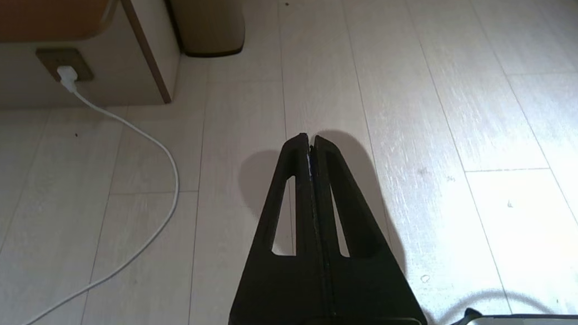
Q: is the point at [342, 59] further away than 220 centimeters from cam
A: No.
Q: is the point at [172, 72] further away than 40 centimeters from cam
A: Yes.
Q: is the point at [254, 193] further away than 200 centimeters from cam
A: No.
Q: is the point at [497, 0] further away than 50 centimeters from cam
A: Yes.
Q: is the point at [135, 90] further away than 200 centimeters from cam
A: No.
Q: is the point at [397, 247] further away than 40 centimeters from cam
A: Yes.
